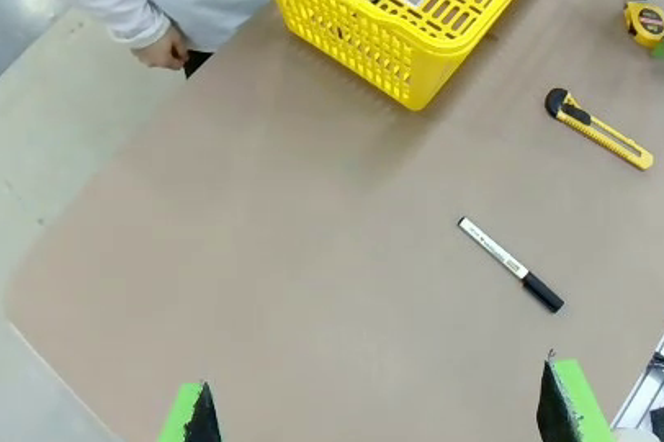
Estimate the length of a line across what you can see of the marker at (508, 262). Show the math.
Real size ≈ 13.9 cm
Opposite edges: (460, 219), (560, 309)
Apparent size = √((560 - 460)² + (309 - 219)²) = 135 px
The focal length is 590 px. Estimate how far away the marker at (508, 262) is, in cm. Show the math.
Depth = focal length × real size / apparent size = 590 × 13.9 / 135 = 60.7 cm
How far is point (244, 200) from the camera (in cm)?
61.1
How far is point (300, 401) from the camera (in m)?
0.549
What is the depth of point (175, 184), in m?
0.617
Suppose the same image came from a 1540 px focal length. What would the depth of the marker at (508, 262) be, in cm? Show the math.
Depth = focal length × real size / apparent size = 1540 × 13.9 / 135 = 158.6 cm
